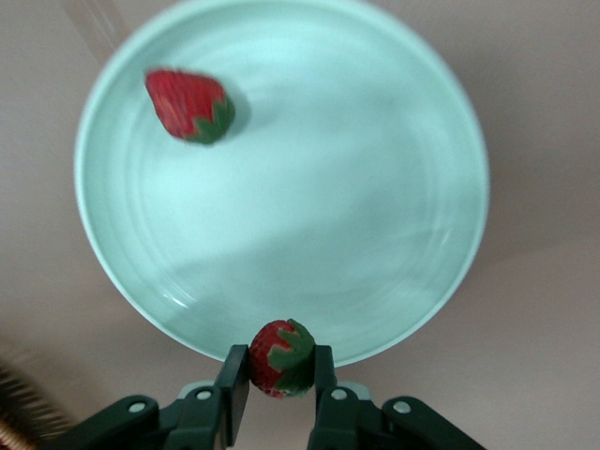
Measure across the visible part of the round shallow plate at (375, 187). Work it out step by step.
Physical span ≈ 19.3 cm
Opposite edges: (75, 183), (488, 183)
Apparent span = 488 - 75 = 413 px
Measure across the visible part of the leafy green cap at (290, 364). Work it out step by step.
Physical span ≈ 2.9 cm
Opposite edges: (290, 395), (292, 320)
Apparent span = √((292 - 290)² + (395 - 320)²) = 75 px
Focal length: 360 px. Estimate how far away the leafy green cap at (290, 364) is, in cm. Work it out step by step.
Distance from the camera = focal length × physical span / apparent span = 360 × 2.9 / 75 = 13.9 cm
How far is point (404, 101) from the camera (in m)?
0.170
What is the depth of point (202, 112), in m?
0.159
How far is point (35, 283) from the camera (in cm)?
23.3
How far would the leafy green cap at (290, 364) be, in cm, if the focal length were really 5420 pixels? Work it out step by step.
Distance from the camera = focal length × physical span / apparent span = 5420 × 2.9 / 75 = 209.6 cm
